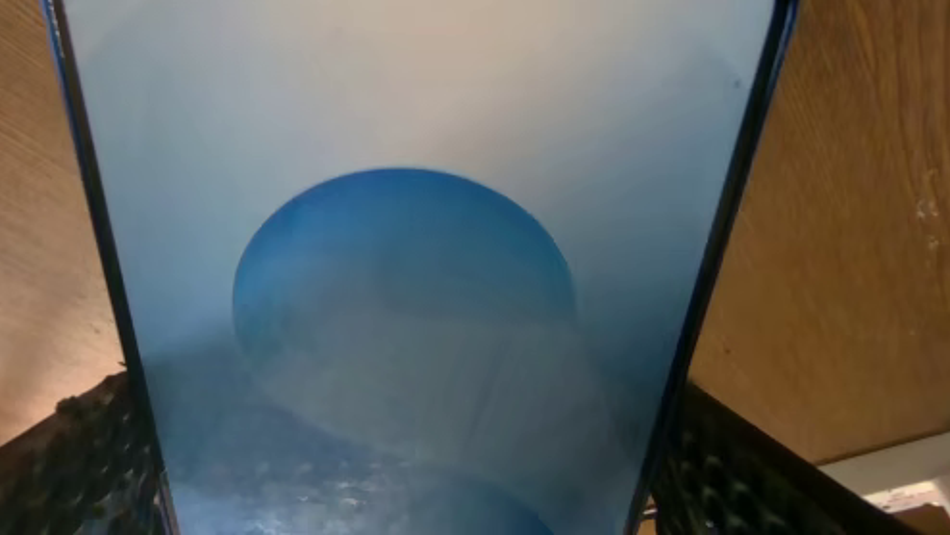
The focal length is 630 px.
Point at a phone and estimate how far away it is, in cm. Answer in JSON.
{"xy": [418, 95], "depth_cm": 6.6}
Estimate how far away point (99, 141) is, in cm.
6.9
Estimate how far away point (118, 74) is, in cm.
6.6
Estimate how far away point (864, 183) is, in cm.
23.7
